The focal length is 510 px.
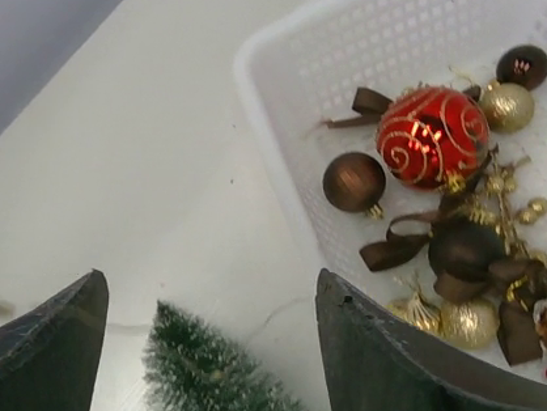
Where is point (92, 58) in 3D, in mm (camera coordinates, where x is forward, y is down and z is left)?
(581, -171, 211)

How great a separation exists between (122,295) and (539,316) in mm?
318

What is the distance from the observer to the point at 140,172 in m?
0.49

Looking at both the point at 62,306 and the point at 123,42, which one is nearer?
the point at 62,306

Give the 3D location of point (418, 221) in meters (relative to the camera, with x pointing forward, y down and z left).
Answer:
(0.394, 0.012, -0.107)

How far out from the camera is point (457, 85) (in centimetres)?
44.7

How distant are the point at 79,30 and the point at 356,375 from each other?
67.0 cm

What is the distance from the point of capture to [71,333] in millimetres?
107

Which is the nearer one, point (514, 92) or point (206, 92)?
point (514, 92)

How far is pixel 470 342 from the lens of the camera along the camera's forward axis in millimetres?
338

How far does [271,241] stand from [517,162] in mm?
197

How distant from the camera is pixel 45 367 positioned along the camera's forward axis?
90 millimetres

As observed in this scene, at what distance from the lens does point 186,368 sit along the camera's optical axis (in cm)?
34.1

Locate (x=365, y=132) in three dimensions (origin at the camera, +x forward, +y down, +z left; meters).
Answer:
(0.448, -0.062, -0.078)

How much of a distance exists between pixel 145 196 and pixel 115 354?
14.7 cm

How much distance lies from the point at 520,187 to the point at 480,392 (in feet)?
1.19

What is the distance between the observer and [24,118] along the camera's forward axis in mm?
567

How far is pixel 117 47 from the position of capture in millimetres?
579

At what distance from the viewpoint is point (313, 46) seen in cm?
41.0

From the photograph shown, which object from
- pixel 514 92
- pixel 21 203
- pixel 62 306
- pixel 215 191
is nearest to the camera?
pixel 62 306

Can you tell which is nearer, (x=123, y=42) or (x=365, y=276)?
(x=365, y=276)

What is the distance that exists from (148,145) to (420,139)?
269 mm

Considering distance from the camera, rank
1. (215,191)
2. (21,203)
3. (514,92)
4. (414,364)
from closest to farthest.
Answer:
(414,364) < (514,92) < (215,191) < (21,203)
